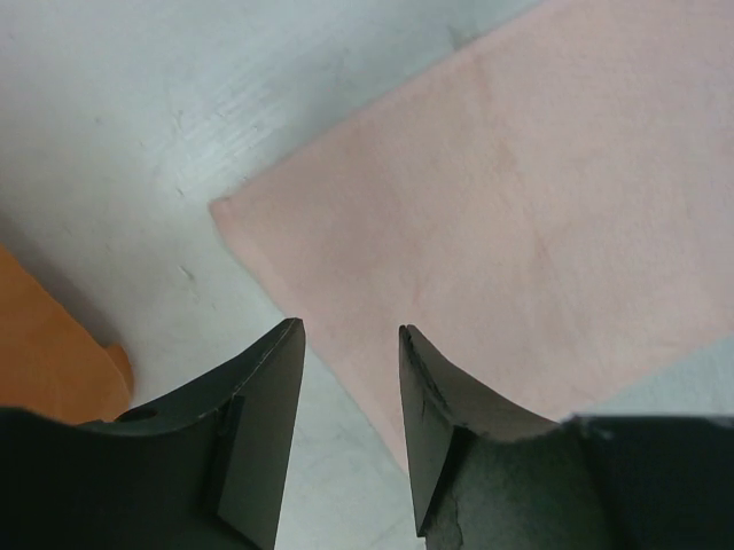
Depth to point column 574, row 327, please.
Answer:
Roughly 29.2 cm
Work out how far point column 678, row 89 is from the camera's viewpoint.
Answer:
Roughly 24.1 cm
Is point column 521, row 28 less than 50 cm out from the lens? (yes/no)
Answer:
Yes
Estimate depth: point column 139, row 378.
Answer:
Roughly 27.3 cm
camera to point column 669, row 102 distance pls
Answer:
Roughly 24.3 cm
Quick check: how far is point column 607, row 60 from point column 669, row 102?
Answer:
Roughly 4.5 cm
